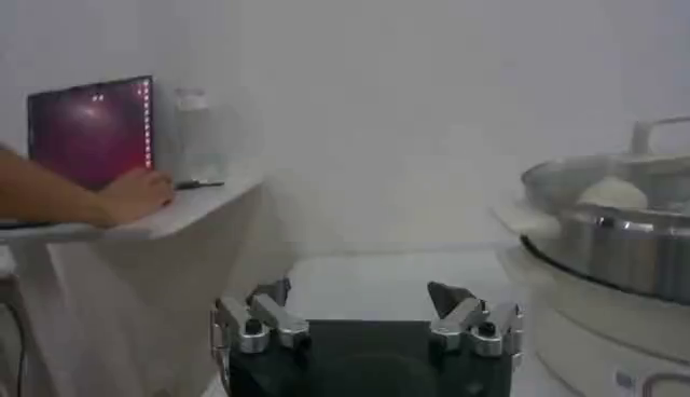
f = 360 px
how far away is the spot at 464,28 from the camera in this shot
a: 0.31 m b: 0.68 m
b
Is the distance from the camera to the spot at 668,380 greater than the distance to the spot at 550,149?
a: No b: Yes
a
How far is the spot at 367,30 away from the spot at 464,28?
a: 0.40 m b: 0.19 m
b
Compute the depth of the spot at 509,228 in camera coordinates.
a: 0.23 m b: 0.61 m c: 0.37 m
c
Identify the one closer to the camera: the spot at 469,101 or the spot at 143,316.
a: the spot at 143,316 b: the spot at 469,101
b
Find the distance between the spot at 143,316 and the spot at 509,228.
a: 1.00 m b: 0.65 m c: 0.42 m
a
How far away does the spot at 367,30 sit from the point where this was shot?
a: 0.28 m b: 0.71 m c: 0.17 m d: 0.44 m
b
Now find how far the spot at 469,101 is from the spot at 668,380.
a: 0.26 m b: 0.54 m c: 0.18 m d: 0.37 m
b
